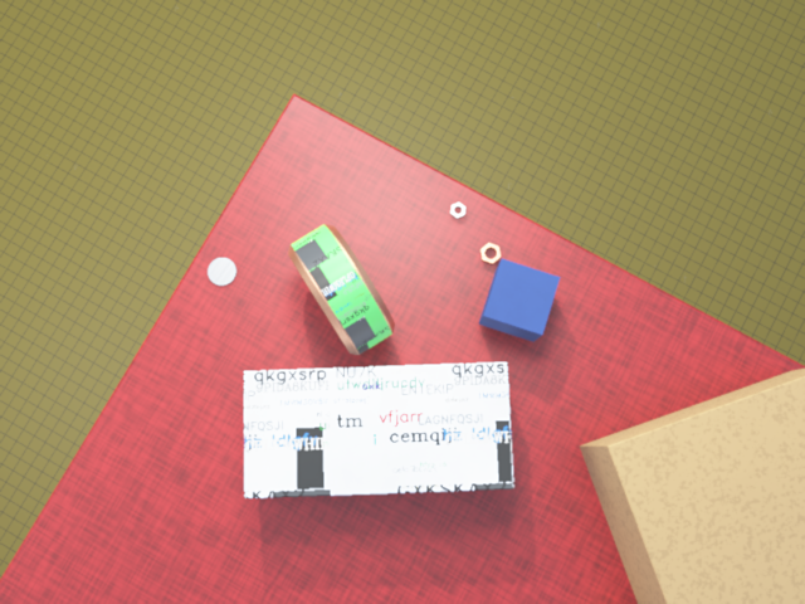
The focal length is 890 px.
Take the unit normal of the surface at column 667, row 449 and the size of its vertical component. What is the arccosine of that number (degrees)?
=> 0 degrees
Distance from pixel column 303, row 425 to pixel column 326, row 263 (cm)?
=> 10 centimeters
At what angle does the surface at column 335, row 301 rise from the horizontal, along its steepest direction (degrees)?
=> 16 degrees
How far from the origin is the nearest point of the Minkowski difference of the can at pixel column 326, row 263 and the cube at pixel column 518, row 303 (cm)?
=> 6 centimeters
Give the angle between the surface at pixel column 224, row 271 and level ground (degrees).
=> 0 degrees
